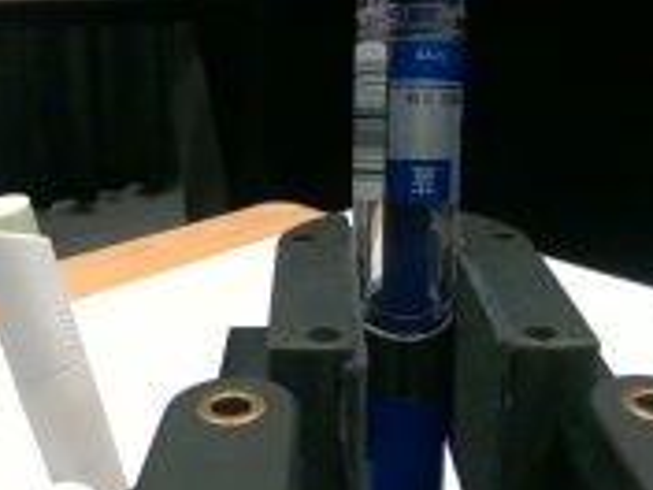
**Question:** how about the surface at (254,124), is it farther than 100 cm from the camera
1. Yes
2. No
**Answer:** 1

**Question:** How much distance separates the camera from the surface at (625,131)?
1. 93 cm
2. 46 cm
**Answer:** 1

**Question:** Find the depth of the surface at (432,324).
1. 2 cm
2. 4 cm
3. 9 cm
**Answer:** 3

